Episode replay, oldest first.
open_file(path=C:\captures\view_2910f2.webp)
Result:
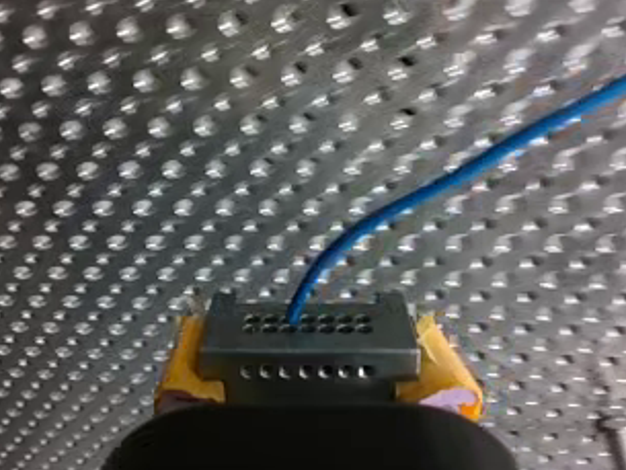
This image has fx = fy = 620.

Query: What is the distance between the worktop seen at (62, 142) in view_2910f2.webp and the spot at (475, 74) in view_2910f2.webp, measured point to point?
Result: about 17.2 cm
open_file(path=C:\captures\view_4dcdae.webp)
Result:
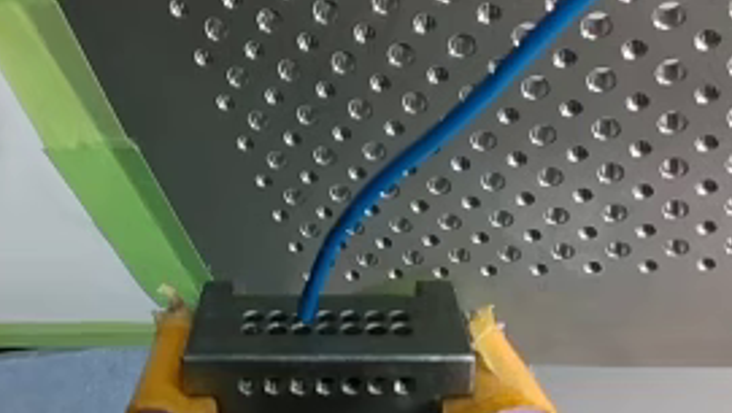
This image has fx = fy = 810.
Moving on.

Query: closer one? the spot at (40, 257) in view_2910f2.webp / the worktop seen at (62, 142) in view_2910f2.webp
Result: the worktop seen at (62, 142) in view_2910f2.webp
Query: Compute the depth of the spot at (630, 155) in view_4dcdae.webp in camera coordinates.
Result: about 28.6 cm
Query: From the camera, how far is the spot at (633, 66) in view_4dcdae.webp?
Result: about 26.0 cm
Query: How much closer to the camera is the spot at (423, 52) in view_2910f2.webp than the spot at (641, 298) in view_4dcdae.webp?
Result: 11.7 cm
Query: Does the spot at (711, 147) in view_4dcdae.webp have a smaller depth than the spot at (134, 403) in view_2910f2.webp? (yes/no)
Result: yes
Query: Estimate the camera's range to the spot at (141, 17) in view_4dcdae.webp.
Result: about 27.9 cm
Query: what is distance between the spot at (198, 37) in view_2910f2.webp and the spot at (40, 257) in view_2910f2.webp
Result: about 15.0 cm
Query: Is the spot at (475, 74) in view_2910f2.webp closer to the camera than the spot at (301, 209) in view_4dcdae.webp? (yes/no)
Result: yes
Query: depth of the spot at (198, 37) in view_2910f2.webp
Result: about 23.0 cm
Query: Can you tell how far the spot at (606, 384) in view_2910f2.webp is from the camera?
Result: about 30.5 cm
